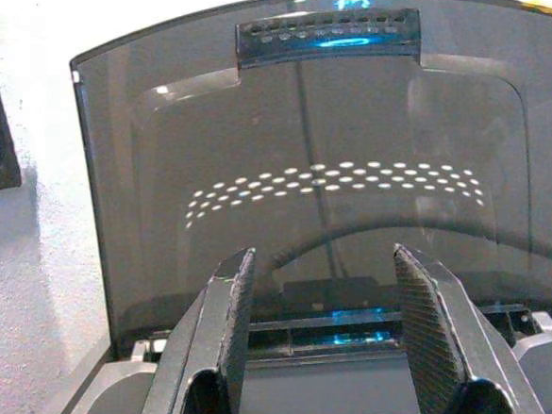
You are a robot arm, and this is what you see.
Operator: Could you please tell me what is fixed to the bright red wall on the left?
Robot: The wall is white, not red; a dark object is partly visible there.
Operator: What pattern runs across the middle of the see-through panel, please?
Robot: Curved rows of small oval holes
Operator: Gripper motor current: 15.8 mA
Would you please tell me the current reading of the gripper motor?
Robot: The gripper motor current is 15.8 mA.
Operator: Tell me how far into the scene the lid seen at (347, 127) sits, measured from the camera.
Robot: around 12.4 in
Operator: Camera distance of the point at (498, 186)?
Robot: around 12.9 in
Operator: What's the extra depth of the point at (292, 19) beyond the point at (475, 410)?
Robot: around 8.9 in
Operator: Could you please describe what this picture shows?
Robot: Two dark gripper fingers point towards a raised, see-through smoky panel with rows of small holes, next to a white wall.
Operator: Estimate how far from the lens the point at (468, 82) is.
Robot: around 12.1 in
